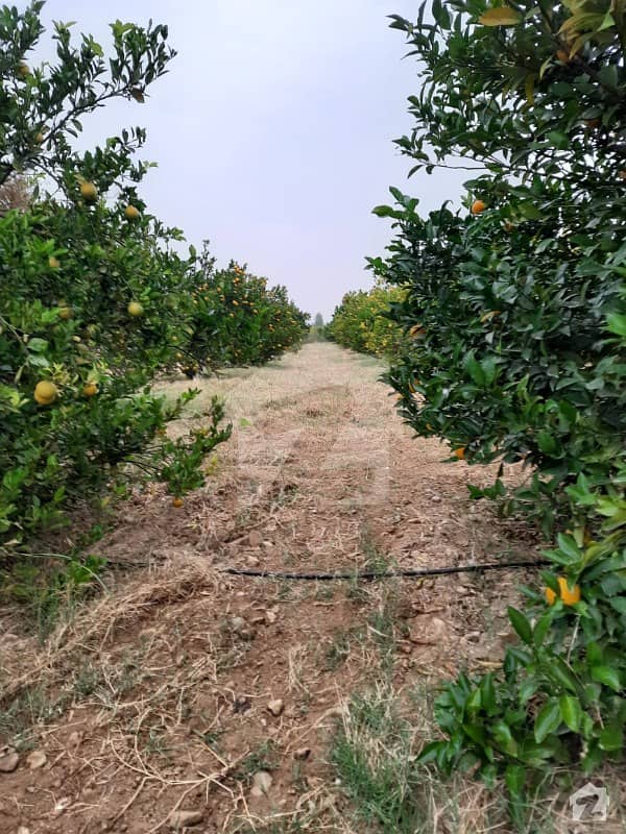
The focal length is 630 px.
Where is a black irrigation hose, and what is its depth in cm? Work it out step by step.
Position in the image: (383, 574)
Edge pixels: (220, 571), (549, 562)
Size in pixels = √((549 − 220)² + (571 − 562)²) = 329 px
True size ≈ 155.0 cm
Depth = focal length × true size / size in pixels = 630 × 155.0 / 329 = 296.8 cm
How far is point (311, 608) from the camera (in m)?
2.824
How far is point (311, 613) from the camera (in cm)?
279.8
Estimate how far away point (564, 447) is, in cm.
234.9
